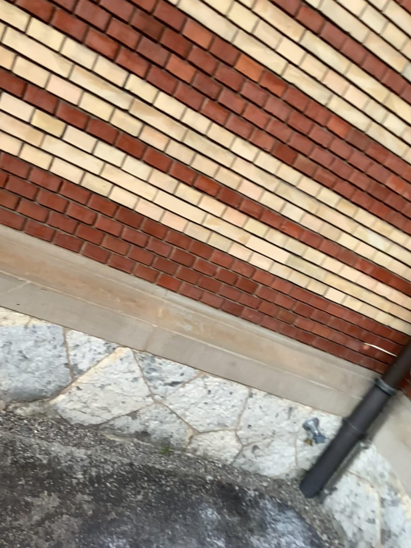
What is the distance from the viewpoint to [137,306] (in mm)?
2127

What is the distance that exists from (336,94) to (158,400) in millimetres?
1703

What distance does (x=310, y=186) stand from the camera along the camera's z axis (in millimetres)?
2150

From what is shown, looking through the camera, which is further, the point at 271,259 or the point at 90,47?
the point at 271,259

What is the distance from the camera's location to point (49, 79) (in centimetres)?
170

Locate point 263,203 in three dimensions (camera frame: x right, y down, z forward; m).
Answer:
(0.28, -0.31, 2.13)

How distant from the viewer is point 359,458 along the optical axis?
258 centimetres

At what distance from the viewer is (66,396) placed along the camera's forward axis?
2182 millimetres

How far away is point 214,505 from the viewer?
89.1 inches

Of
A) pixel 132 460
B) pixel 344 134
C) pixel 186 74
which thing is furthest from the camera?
pixel 132 460

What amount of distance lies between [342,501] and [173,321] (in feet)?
4.80

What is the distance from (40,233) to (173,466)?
1377 millimetres

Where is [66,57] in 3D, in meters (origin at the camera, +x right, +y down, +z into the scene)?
(-0.52, -0.79, 1.68)

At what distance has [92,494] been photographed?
6.42 ft

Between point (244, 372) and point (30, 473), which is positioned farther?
point (244, 372)

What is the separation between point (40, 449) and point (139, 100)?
1581 millimetres

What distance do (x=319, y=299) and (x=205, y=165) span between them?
3.24 ft

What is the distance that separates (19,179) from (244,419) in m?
1.70

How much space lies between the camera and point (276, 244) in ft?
7.34

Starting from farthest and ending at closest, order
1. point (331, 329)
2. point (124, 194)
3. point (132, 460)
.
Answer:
point (331, 329), point (132, 460), point (124, 194)

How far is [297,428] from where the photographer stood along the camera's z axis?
265 cm

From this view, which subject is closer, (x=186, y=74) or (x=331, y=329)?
(x=186, y=74)

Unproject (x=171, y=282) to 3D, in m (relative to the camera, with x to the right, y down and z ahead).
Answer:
(-0.16, 0.07, 2.18)
